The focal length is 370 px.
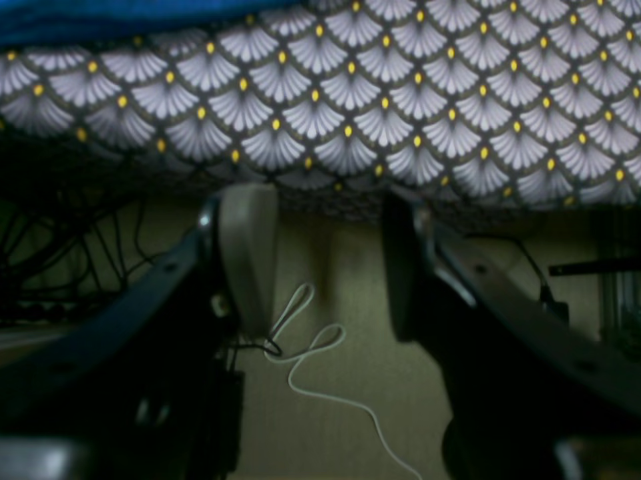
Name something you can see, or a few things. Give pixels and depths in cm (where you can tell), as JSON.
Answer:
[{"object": "white cable", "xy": [306, 354]}, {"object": "cloth", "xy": [434, 100], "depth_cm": 20.5}]

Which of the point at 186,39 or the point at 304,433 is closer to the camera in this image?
the point at 186,39

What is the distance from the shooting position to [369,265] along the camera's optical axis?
3.120 ft

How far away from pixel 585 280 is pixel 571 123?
3.135 ft

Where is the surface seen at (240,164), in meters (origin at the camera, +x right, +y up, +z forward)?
(-0.043, 0.040, 0.196)

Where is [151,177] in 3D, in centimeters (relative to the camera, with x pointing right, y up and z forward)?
(-10.0, 3.7, 21.9)

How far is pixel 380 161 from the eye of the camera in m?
0.196

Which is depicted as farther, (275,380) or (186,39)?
(275,380)

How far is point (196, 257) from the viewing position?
0.085 metres

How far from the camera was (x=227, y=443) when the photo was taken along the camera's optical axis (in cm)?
82.9

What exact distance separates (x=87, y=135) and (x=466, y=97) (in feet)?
0.672

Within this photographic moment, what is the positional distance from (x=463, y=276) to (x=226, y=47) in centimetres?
18.7

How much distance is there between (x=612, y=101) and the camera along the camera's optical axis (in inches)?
8.56

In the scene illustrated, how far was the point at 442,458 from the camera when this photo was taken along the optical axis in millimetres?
900

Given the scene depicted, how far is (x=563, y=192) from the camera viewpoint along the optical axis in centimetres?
20.8

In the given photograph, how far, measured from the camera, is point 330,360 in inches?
35.81

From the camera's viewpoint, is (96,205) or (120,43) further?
(96,205)

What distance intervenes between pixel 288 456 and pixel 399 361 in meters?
0.351
